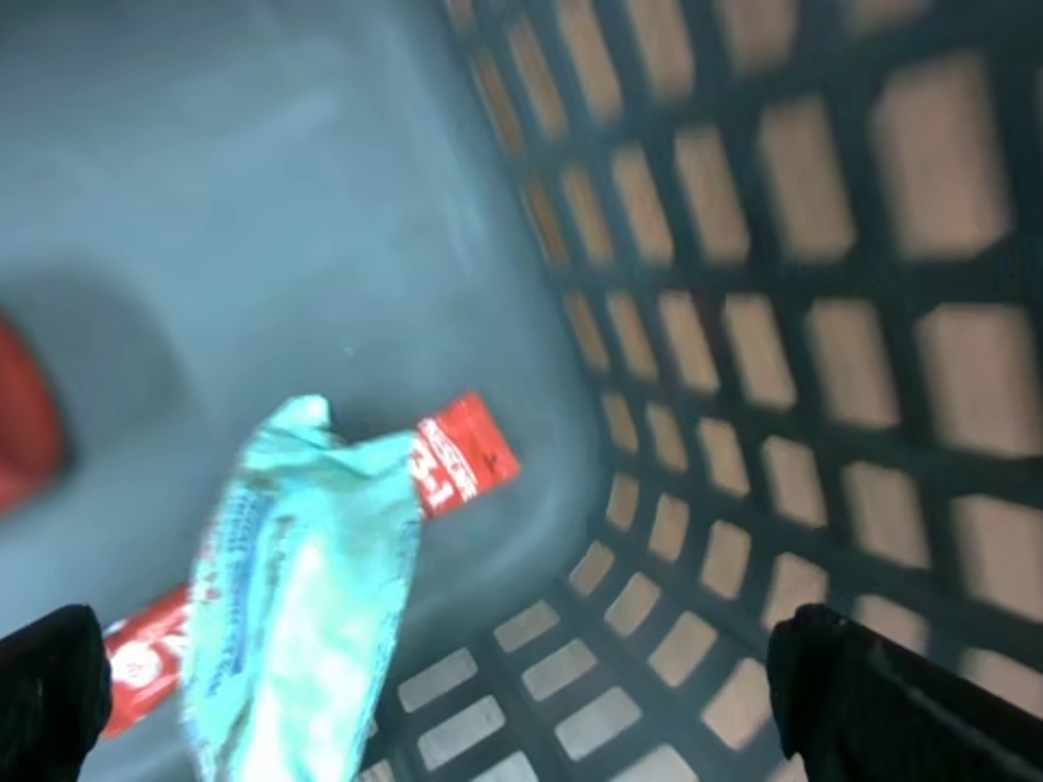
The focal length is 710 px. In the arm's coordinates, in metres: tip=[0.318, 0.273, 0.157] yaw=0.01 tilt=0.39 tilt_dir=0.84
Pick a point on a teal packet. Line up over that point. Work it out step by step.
Teal packet: pixel (309, 546)
Going straight down, the gripper lands at: (358, 476)
Error right in the picture ≈ -0.013 m
Error up in the picture ≈ -0.015 m
Picture right, in the arm's axes = (cos(yaw), sin(yaw)) = (cos(0.01), sin(0.01)) = (1.000, 0.010)
Picture up, in the arm's axes = (-sin(yaw), cos(yaw)) = (-0.010, 1.000)
Move = error right × picture right + error up × picture up = -0.013 × (1.000, 0.010) + (-0.015) × (-0.010, 1.000) = (-0.013, -0.015) m
Target = tip + move = (0.318, 0.273) + (-0.013, -0.015) = (0.305, 0.258) m
Distance to move = √((-0.013)² + (-0.015)²) = 0.01985 m
Lined up to begin with (within 0.02 m)? 0.01985 < 0.02, so yes
